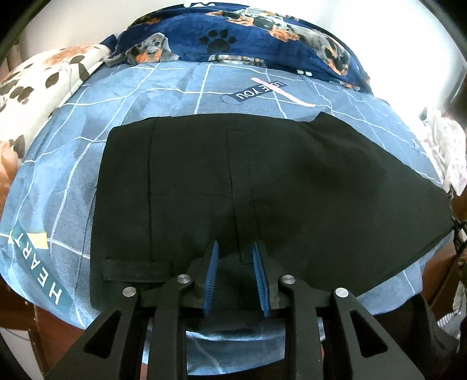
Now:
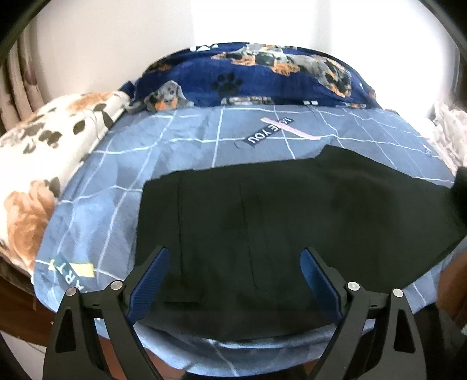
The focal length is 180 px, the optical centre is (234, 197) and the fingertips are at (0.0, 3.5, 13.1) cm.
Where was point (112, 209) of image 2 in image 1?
[72, 163]
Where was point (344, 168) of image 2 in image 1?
[340, 137]
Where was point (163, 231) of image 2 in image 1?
[128, 186]
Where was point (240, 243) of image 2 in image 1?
[222, 201]
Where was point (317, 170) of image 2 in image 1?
[313, 133]
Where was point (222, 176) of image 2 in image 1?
[207, 122]
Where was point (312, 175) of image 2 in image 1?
[308, 136]
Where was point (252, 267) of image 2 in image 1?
[237, 233]
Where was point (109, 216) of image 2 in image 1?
[68, 171]
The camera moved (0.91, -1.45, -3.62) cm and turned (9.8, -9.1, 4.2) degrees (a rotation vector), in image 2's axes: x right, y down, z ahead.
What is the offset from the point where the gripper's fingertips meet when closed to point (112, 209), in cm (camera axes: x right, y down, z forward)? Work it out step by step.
Same point in image 1: (72, 163)
Lens distortion: too large to triangulate
Depth by eye ≈ 19.0 cm
Right of the camera ≈ -15.4 cm
Down from the camera ≈ 1.5 cm
Offset = (right, down, depth) − fingertips = (-15.4, 1.5, 19.0) − (0.0, 3.5, 13.1) = (-15.4, -2.0, 5.9) cm
Would the fingertips close on that exact spot? no
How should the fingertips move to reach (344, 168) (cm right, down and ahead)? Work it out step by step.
Same point in image 1: (340, 137)
Lens distortion: large, but it has little effect on this depth
Corrected for the turn = (340, 137) rotated by (-9.8, 9.1, -4.2) degrees = (372, 156)
Parallax in x = 372 − 344 = 28 px
Pixels from centre = 372 − 234 = 138 px
Depth = (focal length × move right − pixels from centre × move ahead) / parallax = (180 × 0.91 − 138 × (-3.62)) / 28 = (163.8 − (-499.56)) / 28 = 663.36 / 28 = 23.7 cm
Right of the camera ≈ 17.0 cm
Down from the camera ≈ -4.6 cm
Offset = (right, down, depth) − fingertips = (17.0, -4.6, 23.7) − (0.0, 3.5, 13.1) = (17.0, -8.1, 10.6) cm
Would the fingertips close on that exact spot? no
